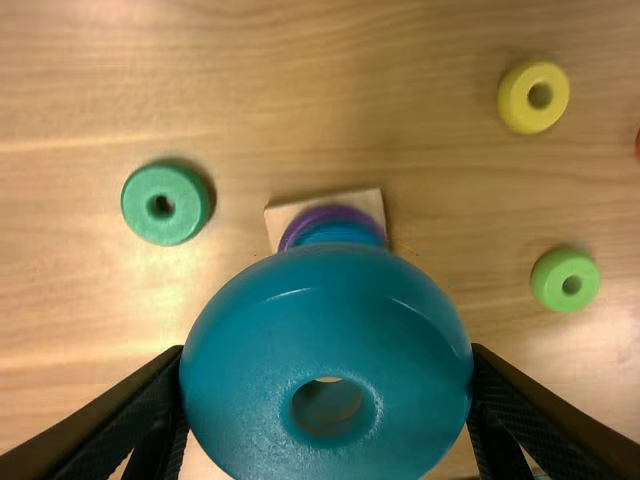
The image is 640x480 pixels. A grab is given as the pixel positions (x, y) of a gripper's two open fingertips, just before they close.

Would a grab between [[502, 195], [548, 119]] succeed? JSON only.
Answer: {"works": false, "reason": "finger_hits_object"}

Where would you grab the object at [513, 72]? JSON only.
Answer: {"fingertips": [[523, 147], [527, 47]]}

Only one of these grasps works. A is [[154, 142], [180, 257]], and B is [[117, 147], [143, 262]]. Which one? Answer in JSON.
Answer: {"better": "A", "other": "slips"}

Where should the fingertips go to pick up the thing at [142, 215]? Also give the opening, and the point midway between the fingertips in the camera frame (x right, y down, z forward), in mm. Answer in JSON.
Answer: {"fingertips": [[133, 153], [205, 246]], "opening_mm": 80, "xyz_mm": [-109, -26, 278]}

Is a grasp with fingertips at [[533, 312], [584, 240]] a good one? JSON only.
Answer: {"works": true}

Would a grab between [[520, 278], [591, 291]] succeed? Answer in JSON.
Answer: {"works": true}

